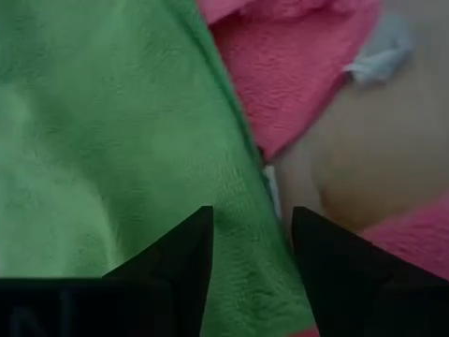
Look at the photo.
is the robot hand on the right or left of the pink towel at pixel [290, 41] in this shot?
Answer: left
Say right or left: where is the green fabric at pixel [89, 129] relative to the gripper jaws in the photo?
Answer: left
Relative to the photo, should the pink towel at pixel [290, 41] be pushed down or up so it arrives at the green fabric at pixel [89, 129]?
Answer: down
